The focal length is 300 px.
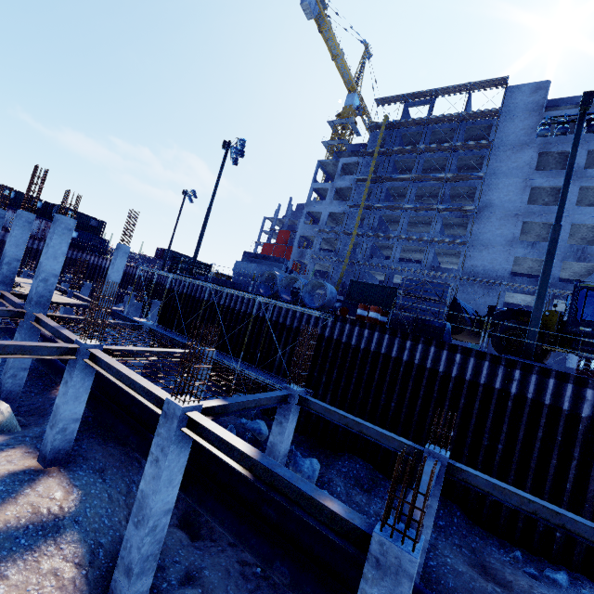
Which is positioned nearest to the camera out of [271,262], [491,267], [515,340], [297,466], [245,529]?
[245,529]

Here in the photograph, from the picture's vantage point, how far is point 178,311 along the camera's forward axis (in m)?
21.5

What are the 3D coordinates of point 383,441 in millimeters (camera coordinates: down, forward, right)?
(4476, 9211, 2691)

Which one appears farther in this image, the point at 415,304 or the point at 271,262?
the point at 271,262

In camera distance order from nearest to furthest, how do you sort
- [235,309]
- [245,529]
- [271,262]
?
[245,529] < [235,309] < [271,262]

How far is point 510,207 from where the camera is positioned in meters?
33.0

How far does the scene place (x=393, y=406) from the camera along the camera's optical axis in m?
13.1

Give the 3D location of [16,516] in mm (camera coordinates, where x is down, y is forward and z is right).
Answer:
(5277, 7141, -6750)

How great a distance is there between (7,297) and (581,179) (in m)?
47.4

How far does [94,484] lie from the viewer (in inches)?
355

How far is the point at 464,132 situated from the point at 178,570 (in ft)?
155

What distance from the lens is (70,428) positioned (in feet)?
30.8

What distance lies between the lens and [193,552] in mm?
8797

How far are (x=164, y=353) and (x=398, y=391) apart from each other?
10.1 metres

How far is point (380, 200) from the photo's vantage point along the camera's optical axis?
41.2 metres

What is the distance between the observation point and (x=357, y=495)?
1128 centimetres

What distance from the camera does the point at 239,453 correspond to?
19.3 feet

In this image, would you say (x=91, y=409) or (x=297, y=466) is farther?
(x=91, y=409)

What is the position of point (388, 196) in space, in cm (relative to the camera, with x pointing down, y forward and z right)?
(-1471, 4338, 1335)

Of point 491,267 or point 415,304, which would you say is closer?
point 415,304

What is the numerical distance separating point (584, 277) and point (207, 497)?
146ft

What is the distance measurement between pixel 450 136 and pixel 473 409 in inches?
1626

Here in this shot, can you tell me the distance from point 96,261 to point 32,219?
93.8ft
